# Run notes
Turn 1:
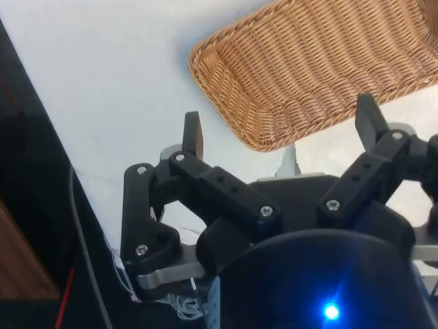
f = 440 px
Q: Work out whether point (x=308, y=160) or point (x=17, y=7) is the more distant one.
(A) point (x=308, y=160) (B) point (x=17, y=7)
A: A
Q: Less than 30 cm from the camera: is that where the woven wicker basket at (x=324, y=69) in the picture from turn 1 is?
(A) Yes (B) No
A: B
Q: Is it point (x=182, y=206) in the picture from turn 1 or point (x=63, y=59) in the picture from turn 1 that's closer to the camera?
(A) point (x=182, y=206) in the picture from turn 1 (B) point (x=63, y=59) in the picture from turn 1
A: B
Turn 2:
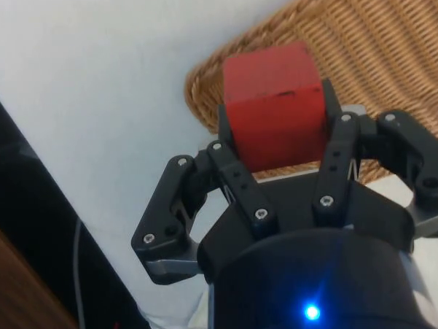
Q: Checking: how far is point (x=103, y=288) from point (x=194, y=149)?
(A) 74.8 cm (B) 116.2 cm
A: A
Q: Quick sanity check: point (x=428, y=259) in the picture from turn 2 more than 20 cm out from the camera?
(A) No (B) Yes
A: B
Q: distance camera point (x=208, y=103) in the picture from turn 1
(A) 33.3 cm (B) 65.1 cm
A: B
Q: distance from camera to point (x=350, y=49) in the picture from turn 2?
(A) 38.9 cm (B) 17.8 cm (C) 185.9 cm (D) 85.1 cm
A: A
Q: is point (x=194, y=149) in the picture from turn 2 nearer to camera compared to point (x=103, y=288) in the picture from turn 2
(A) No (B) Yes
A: B
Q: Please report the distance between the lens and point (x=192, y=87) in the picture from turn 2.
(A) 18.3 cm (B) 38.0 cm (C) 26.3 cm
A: B
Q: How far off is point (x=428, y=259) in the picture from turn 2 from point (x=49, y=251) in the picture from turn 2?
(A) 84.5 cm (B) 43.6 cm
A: A
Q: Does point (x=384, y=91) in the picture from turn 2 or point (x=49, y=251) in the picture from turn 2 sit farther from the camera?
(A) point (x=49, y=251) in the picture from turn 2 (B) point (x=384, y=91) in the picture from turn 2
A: A
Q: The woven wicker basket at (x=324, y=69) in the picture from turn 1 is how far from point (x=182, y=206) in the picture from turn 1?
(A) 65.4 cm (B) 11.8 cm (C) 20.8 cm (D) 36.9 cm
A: D
